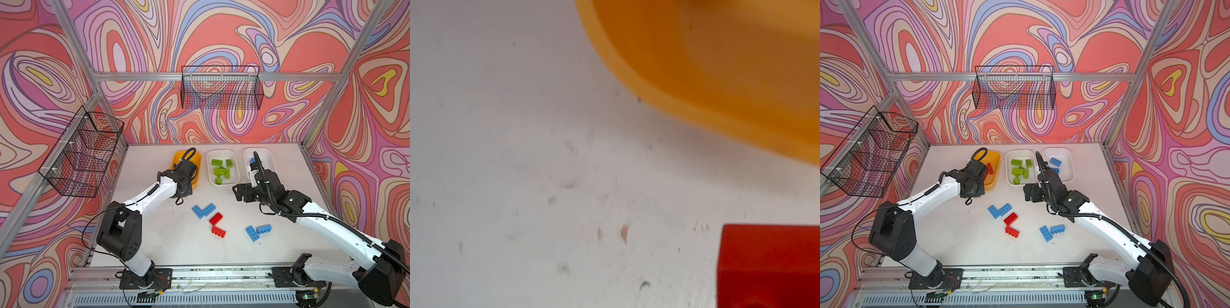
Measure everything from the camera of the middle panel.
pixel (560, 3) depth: 20.7 cm
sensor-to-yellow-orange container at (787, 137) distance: 10.9 cm
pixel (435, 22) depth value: 23.1 cm
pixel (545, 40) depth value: 21.1 cm
